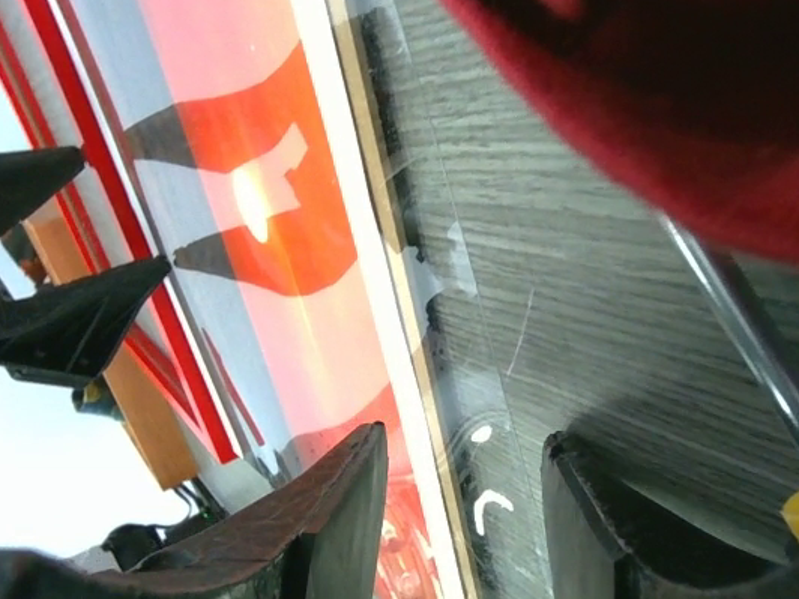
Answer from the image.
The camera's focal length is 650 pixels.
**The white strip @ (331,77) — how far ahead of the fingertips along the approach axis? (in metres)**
approx. 0.068 metres

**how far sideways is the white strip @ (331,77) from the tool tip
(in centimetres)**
3.1 centimetres left

